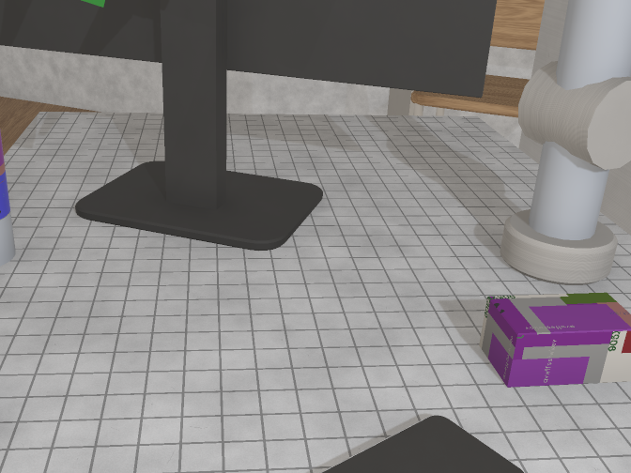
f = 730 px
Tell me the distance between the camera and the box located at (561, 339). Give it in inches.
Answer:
~18.8 inches
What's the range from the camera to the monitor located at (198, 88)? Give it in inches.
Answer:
~26.4 inches
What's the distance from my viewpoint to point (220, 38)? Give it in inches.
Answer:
~25.8 inches
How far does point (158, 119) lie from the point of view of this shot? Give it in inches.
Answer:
~40.9 inches
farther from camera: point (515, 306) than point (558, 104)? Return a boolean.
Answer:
false
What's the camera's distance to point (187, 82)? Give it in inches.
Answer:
~26.4 inches
